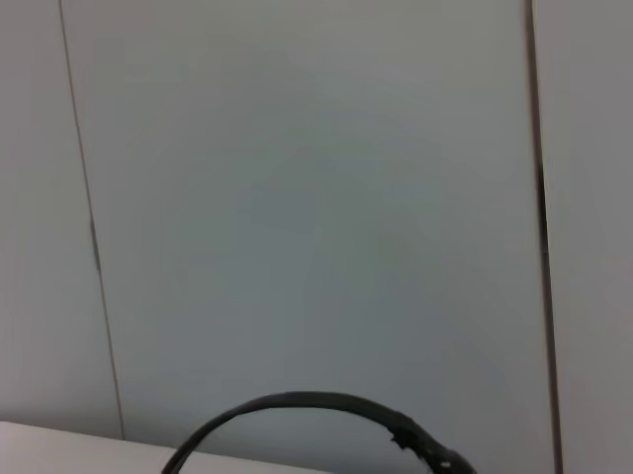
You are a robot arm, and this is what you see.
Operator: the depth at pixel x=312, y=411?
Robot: About 48.0 cm
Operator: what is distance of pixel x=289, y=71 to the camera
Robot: About 43.6 cm
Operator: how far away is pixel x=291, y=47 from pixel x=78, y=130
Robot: About 22.5 cm
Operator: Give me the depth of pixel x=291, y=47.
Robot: About 43.2 cm
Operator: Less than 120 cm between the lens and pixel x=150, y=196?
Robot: Yes
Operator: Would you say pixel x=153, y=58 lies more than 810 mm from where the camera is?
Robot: No
